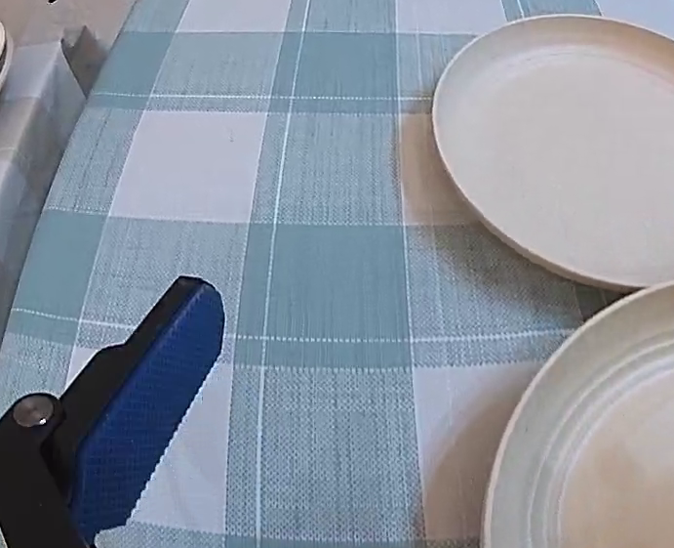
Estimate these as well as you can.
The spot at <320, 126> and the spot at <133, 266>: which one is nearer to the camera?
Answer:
spot at <133, 266>
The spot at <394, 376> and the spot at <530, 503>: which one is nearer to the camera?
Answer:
spot at <530, 503>
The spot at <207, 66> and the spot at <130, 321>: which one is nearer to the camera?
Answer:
spot at <130, 321>
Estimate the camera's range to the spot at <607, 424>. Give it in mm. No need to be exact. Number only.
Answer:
259
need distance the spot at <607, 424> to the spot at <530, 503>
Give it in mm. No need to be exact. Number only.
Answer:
55
